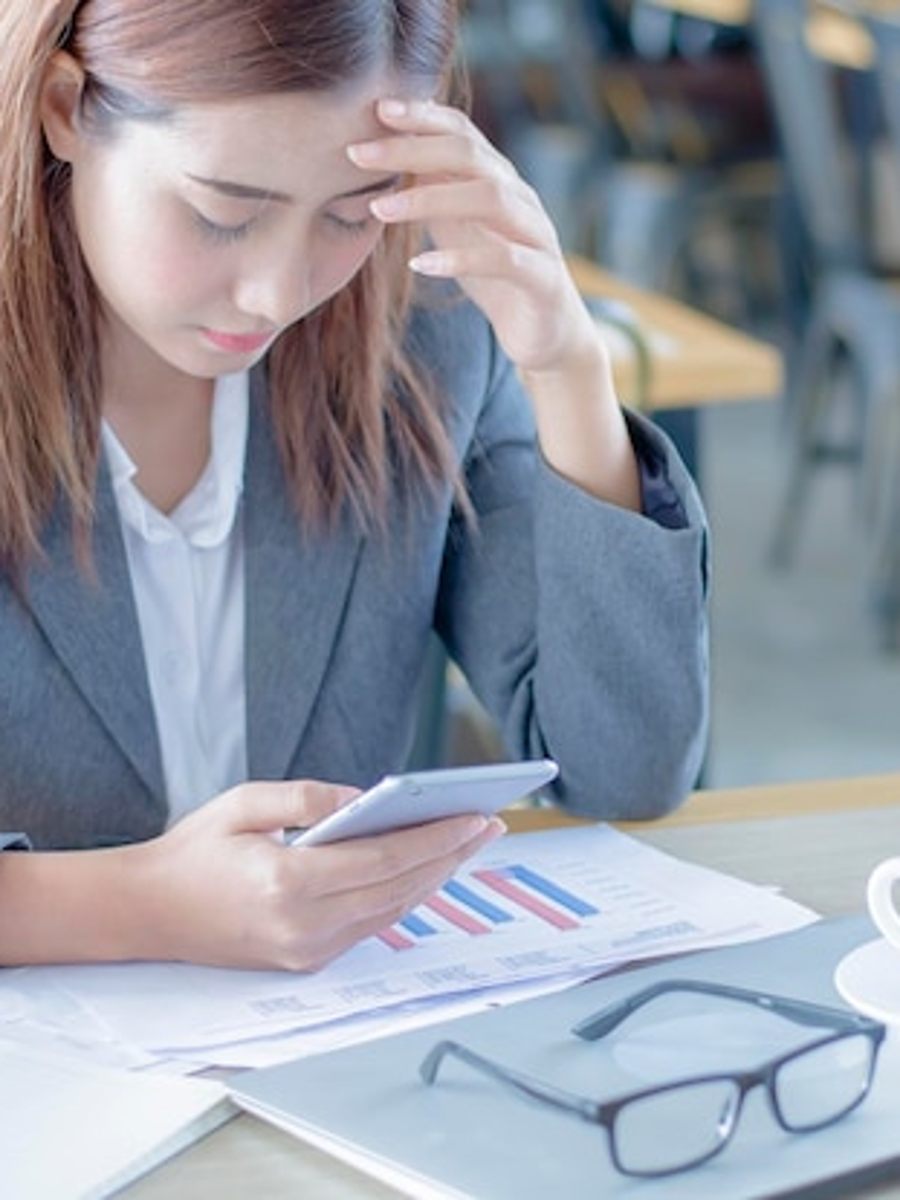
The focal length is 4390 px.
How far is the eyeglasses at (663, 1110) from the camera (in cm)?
173.0
